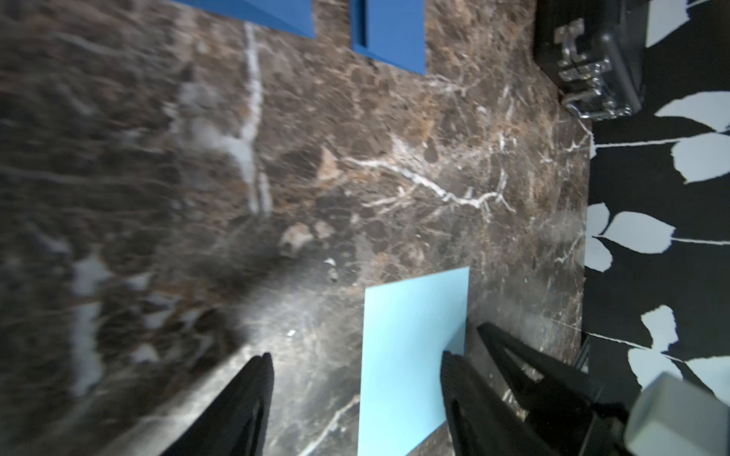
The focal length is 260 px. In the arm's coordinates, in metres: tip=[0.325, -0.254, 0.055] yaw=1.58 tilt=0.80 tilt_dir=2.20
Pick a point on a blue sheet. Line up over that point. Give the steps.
Blue sheet: pixel (414, 325)
Spot straight below the gripper: (309, 330)
Gap right in the image ~ 0.081 m
Gap up in the image ~ -0.020 m
Image right, in the arm's axes = (cos(yaw), sin(yaw)) = (cos(1.58), sin(1.58)) = (-0.009, 1.000)
Image up, in the arm's axes = (-sin(yaw), cos(yaw)) = (-1.000, -0.009)
Move = gap right * image right + gap up * image up = 0.081 * (-0.009, 1.000) + (-0.020) * (-1.000, -0.009) = (0.019, 0.081) m
Target = tip + move = (0.325, -0.254) + (0.019, 0.081) = (0.344, -0.173) m
Length of the move = sqrt(0.019**2 + 0.081**2) = 0.083 m
Lined up to begin with (within 0.02 m)? 0.083 >= 0.02, so no
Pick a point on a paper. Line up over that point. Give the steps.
Paper: pixel (386, 22)
Spot straight below the gripper: (309, 330)
Gap right in the image ~ 0.043 m
Gap up in the image ~ 0.151 m
Image right, in the arm's axes = (cos(yaw), sin(yaw)) = (cos(1.58), sin(1.58)) = (-0.009, 1.000)
Image up, in the arm's axes = (-sin(yaw), cos(yaw)) = (-1.000, -0.009)
Move = gap right * image right + gap up * image up = 0.043 * (-0.009, 1.000) + 0.151 * (-1.000, -0.009) = (-0.151, 0.042) m
Target = tip + move = (0.325, -0.254) + (-0.151, 0.042) = (0.174, -0.212) m
Length of the move = sqrt((-0.151)**2 + 0.042**2) = 0.157 m
Lined up to begin with (within 0.02 m)? 0.157 >= 0.02, so no
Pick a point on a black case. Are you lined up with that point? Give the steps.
Black case: pixel (589, 34)
Spot straight below the gripper: (309, 330)
Gap right in the image ~ 0.266 m
Gap up in the image ~ 0.211 m
Image right, in the arm's axes = (cos(yaw), sin(yaw)) = (cos(1.58), sin(1.58)) = (-0.009, 1.000)
Image up, in the arm's axes = (-sin(yaw), cos(yaw)) = (-1.000, -0.009)
Move = gap right * image right + gap up * image up = 0.266 * (-0.009, 1.000) + 0.211 * (-1.000, -0.009) = (-0.213, 0.264) m
Target = tip + move = (0.325, -0.254) + (-0.213, 0.264) = (0.112, 0.010) m
Length of the move = sqrt((-0.213)**2 + 0.264**2) = 0.339 m
Lined up (within 0.02 m)? 0.339 >= 0.02, so no
